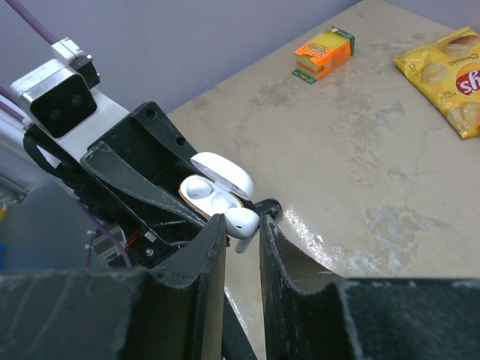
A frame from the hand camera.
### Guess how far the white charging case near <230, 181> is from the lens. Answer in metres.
0.192 m

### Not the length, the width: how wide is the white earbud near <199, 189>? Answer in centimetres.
1.8 cm

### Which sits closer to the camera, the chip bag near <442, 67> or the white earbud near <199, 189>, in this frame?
The white earbud

